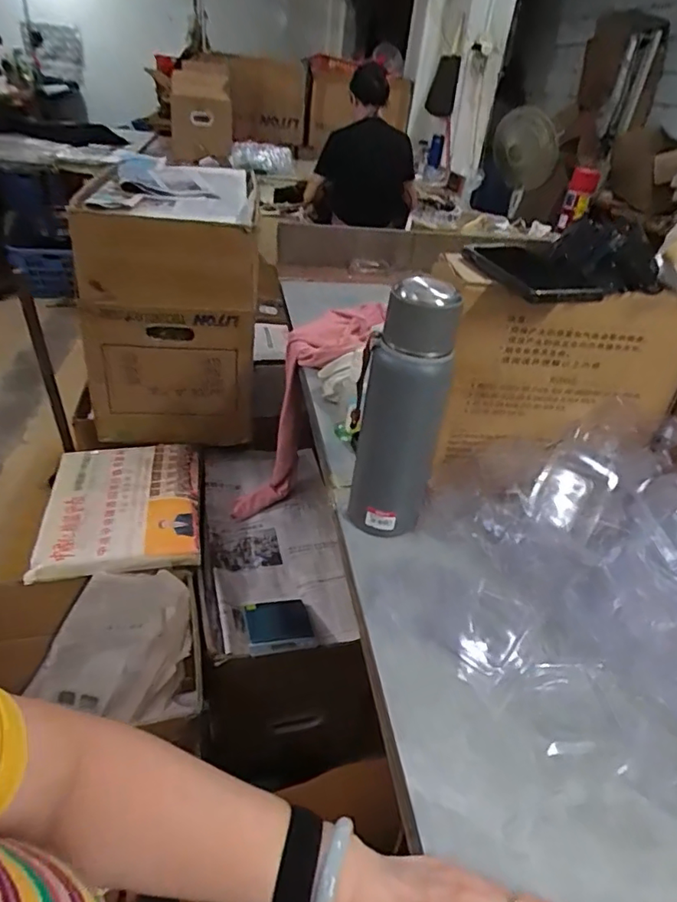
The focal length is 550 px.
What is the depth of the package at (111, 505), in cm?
107.2
